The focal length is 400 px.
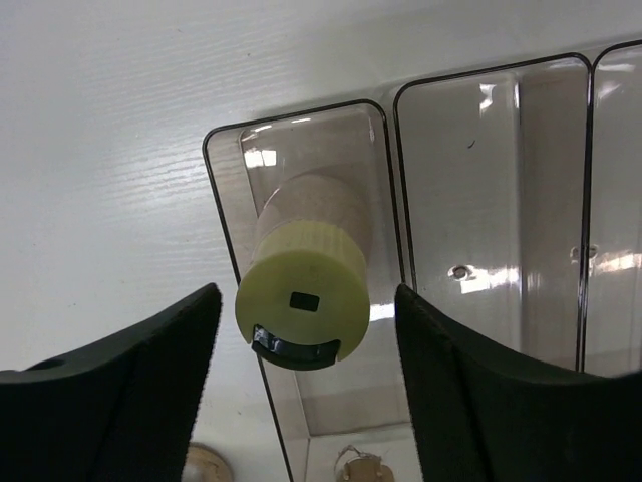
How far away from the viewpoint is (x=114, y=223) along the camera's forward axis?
0.791 feet

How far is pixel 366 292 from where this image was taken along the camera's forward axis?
0.131 m

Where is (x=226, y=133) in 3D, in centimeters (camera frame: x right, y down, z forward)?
(-5.4, -6.3, 22.3)

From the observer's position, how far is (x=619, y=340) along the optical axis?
10.26 inches

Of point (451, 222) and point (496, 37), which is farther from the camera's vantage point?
point (451, 222)

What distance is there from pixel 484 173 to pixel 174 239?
0.190 meters

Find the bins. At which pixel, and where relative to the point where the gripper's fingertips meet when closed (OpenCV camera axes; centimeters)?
(492, 181), offset (10.6, -5.4, 7.9)

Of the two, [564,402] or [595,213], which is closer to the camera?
[564,402]

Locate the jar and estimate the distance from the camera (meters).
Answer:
(306, 262), 0.128 meters

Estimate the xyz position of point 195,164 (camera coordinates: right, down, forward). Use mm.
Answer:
(-73, -47, 229)

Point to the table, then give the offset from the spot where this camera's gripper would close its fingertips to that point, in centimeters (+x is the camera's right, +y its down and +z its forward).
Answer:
(120, 119), offset (-10.8, -8.7, 7.3)

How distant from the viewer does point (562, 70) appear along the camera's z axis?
0.209 m

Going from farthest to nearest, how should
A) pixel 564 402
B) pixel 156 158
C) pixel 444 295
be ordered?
pixel 444 295
pixel 156 158
pixel 564 402

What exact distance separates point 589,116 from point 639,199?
0.199 feet

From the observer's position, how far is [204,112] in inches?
8.66

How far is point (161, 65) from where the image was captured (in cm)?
21.3

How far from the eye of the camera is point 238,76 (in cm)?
21.4

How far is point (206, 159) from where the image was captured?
22.8 cm

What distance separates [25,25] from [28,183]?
8.6 centimetres

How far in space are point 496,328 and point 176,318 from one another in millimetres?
220
